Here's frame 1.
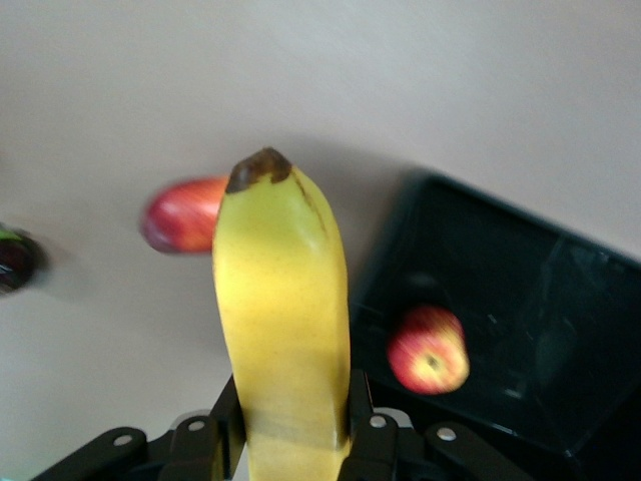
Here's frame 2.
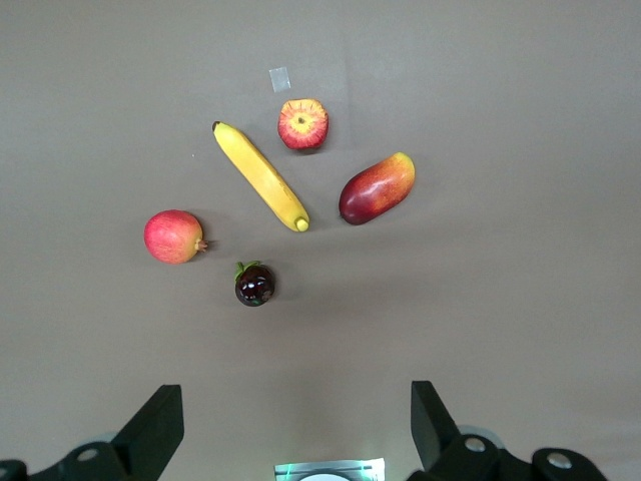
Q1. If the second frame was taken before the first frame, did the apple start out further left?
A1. yes

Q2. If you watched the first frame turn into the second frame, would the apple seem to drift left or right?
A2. left

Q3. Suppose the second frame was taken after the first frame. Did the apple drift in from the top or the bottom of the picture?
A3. the bottom

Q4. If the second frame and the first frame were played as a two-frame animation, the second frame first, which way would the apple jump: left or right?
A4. right

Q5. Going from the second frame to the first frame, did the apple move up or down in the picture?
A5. down

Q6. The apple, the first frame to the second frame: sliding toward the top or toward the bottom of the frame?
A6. toward the top

